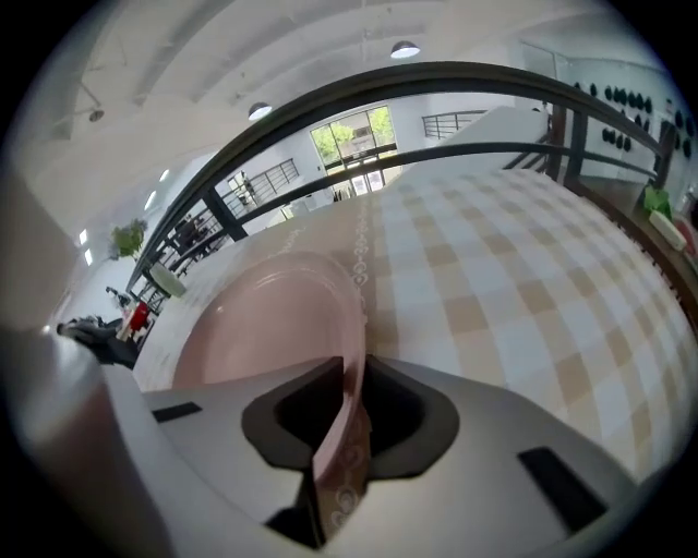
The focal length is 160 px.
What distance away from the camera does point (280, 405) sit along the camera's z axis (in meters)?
0.056

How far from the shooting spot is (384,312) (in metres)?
0.144

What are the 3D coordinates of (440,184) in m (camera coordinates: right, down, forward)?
(0.174, -0.187, 0.281)

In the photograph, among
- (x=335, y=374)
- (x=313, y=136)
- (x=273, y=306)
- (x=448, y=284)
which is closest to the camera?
(x=335, y=374)

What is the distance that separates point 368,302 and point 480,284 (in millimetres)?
106

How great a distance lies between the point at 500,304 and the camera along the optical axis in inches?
4.31

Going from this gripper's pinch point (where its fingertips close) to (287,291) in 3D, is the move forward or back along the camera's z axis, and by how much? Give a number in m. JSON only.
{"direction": "forward", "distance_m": 0.062}

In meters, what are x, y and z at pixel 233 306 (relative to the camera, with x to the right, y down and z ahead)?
(-0.153, 0.037, 0.186)

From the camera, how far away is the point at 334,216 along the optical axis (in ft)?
1.058

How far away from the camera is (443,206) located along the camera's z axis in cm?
22.7

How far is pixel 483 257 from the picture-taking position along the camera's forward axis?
144mm

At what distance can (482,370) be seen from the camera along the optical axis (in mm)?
87

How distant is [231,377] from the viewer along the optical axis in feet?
0.468

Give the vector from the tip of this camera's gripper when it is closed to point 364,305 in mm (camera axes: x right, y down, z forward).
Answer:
(19, -27, 50)

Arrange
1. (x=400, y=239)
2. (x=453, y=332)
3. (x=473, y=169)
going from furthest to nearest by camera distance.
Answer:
(x=473, y=169), (x=400, y=239), (x=453, y=332)

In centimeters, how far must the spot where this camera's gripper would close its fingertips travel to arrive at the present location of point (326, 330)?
3.6

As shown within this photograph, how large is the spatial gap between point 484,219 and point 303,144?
716.0 cm

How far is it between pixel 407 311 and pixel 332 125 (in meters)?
7.126

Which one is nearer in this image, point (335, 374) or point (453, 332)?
point (335, 374)

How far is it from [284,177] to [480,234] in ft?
22.405

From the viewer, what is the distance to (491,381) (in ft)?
0.260

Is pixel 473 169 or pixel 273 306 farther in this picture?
pixel 473 169

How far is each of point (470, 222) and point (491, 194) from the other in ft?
0.354

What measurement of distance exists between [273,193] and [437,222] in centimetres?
606.3

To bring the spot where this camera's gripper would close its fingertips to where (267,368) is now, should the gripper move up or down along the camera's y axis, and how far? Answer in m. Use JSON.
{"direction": "down", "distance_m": 0.036}

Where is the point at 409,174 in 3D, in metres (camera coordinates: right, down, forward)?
(0.143, -0.261, 0.365)

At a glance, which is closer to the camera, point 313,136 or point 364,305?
point 364,305
